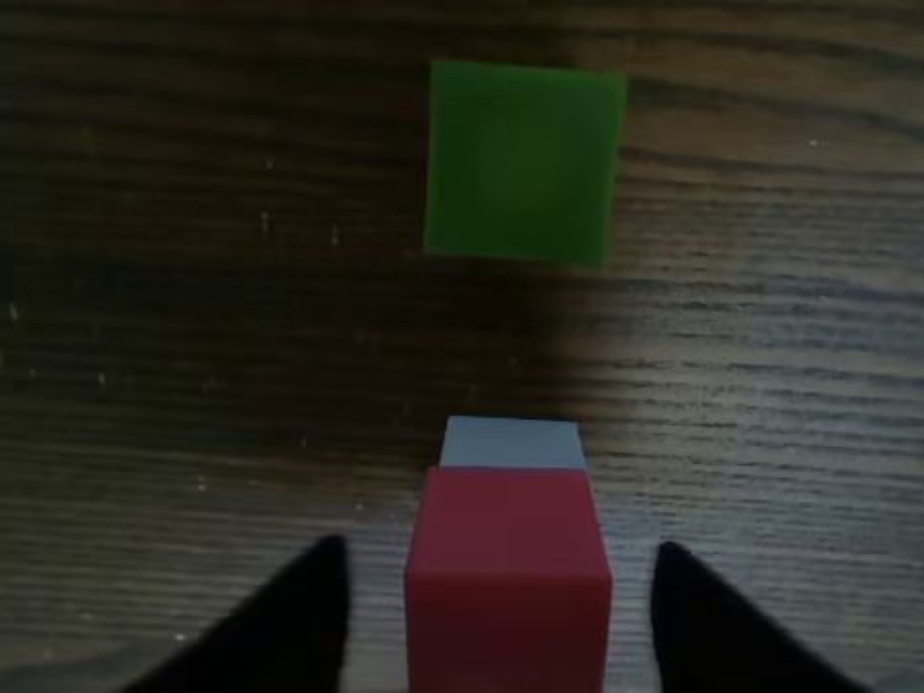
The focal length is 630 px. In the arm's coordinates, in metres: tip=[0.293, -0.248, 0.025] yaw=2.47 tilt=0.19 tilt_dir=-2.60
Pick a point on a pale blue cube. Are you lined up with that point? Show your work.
Pale blue cube: at (513, 445)
Spot straight below the gripper: (494, 578)
Offset right in the picture ≈ 0.004 m
Offset up in the picture ≈ 0.013 m
Picture right, in the arm's axes = (cos(yaw), sin(yaw)) = (cos(2.47), sin(2.47)) = (-0.783, 0.622)
Picture up, in the arm's axes = (-sin(yaw), cos(yaw)) = (-0.622, -0.783)
Move = offset right × picture right + offset up × picture up = 0.004 × (-0.783, 0.622) + 0.013 × (-0.622, -0.783) = (-0.011, -0.008) m
Goal = tip + move = (0.293, -0.248) + (-0.011, -0.008) = (0.282, -0.256) m
Length of the move = √((-0.011)² + (-0.008)²) = 0.014 m
Lined up (within 0.02 m)? 0.014 < 0.02, so yes
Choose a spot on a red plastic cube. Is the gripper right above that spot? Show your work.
Red plastic cube: at (507, 588)
Spot straight below the gripper: (494, 578)
Offset right in the picture ≈ 0.002 m
Offset up in the picture ≈ 0.012 m
Picture right, in the arm's axes = (cos(yaw), sin(yaw)) = (cos(2.47), sin(2.47)) = (-0.783, 0.622)
Picture up, in the arm's axes = (-sin(yaw), cos(yaw)) = (-0.622, -0.783)
Move = offset right × picture right + offset up × picture up = 0.002 × (-0.783, 0.622) + 0.012 × (-0.622, -0.783) = (-0.009, -0.008) m
Goal = tip + move = (0.293, -0.248) + (-0.009, -0.008) = (0.284, -0.256) m
Length of the move = √((-0.009)² + (-0.008)²) = 0.012 m
Lined up (within 0.02 m)? 0.012 < 0.02, so yes
